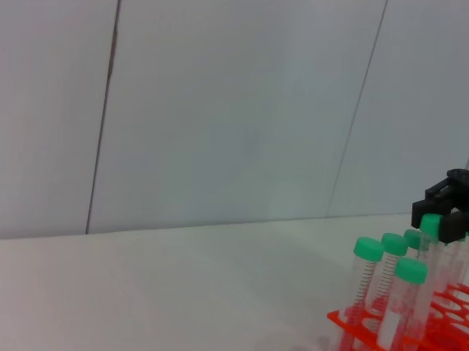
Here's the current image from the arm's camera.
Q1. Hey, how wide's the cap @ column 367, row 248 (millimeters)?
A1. 19 millimeters

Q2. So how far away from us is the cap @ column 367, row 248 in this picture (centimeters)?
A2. 36.1 centimeters

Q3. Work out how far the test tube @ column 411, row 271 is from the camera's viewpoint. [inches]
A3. 13.0 inches

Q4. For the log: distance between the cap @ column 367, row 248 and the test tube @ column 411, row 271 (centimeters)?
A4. 3.9 centimeters

